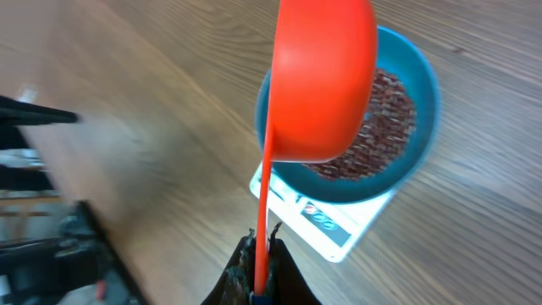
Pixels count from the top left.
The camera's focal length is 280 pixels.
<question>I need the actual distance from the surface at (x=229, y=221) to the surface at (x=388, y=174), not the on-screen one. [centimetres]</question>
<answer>Just about 24.5 cm.</answer>
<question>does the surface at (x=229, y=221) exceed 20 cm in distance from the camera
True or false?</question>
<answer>True</answer>
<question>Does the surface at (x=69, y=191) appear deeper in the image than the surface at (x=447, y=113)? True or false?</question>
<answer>True</answer>
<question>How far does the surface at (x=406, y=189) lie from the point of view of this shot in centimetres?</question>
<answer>It's about 31.0 cm away.</answer>
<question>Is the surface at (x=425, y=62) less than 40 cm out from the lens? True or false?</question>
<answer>True</answer>
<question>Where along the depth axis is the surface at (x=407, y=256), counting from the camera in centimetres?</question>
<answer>The surface at (x=407, y=256) sits about 30.5 cm away.</answer>
